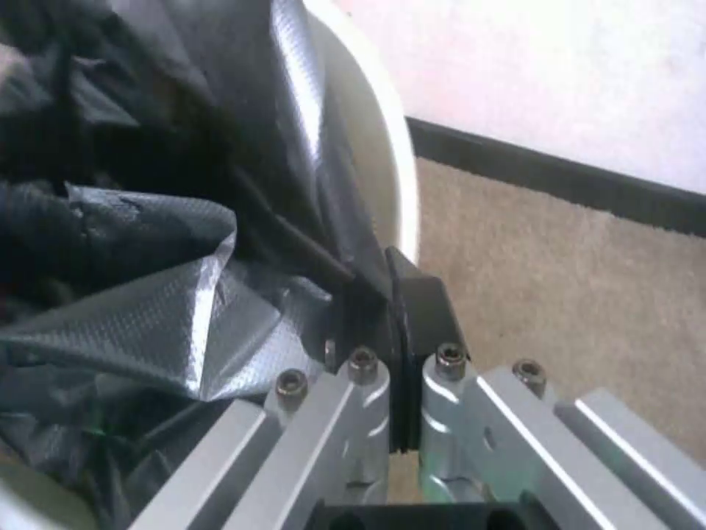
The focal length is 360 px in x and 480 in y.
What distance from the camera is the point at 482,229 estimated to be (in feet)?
1.887

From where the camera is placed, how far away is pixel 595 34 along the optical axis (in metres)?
0.400

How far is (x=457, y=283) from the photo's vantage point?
539 millimetres

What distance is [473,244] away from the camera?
56.6 centimetres
